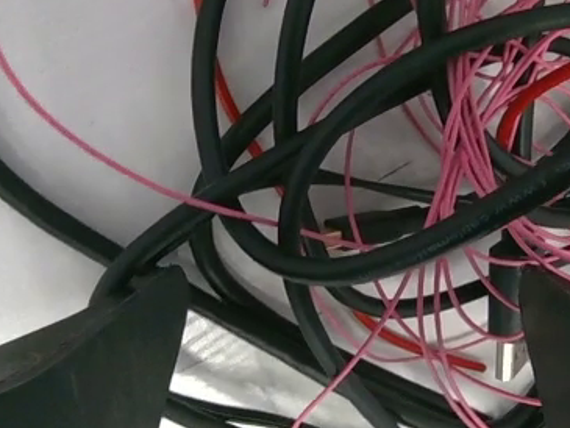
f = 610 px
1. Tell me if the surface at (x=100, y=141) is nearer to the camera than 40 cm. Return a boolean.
True
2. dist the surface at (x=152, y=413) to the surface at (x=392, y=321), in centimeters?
8.6 cm
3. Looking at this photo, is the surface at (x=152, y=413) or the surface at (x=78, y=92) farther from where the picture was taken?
The surface at (x=78, y=92)
